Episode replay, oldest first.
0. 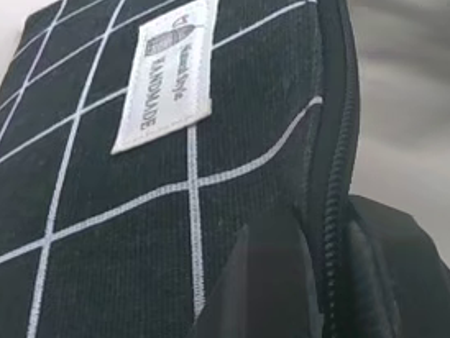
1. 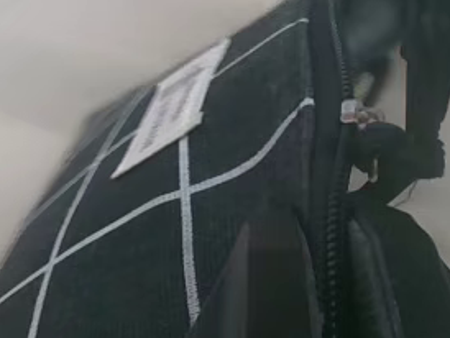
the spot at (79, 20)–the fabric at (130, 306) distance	0.30 m
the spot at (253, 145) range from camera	0.14 m
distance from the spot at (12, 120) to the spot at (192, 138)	0.17 m
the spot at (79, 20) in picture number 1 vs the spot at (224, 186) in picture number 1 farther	the spot at (79, 20) in picture number 1
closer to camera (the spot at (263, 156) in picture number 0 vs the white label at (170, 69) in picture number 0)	the spot at (263, 156) in picture number 0
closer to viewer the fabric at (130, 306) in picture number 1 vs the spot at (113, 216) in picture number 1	the fabric at (130, 306) in picture number 1
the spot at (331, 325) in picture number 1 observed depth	0.07 m
